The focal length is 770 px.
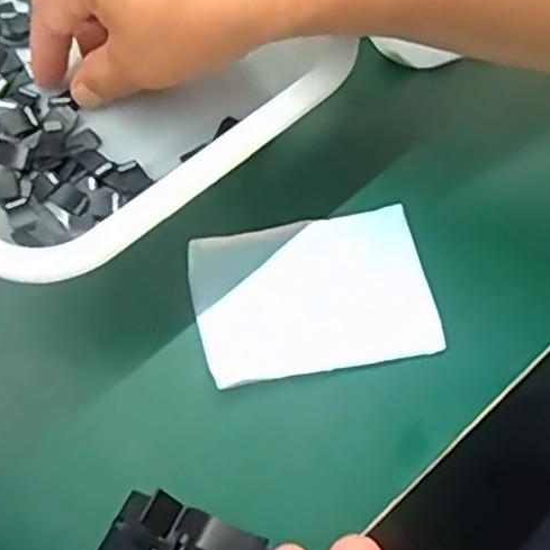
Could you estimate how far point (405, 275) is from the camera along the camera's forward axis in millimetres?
344

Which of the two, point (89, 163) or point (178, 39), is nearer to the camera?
point (178, 39)

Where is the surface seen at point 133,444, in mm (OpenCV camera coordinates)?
(-56, 68, 301)

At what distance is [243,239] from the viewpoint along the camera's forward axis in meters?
0.342

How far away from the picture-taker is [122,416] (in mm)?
307

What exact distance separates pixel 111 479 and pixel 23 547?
0.133 feet

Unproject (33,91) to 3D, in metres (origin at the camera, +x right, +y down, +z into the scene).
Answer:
(-0.114, -0.085, 0.365)

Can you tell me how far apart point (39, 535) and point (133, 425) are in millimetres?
54

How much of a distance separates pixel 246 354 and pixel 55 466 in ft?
0.287

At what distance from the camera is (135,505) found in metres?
0.290

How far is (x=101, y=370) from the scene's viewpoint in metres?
0.314

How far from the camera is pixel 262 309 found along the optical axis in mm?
328

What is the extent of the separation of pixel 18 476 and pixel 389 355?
0.158 m

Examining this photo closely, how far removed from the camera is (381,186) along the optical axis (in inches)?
14.33

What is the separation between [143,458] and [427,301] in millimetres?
140

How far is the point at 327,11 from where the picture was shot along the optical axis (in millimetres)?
279

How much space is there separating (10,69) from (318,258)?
171 mm

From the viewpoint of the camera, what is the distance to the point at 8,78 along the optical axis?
363mm

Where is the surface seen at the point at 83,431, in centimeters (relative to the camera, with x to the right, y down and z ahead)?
(-7.7, 6.3, 30.4)
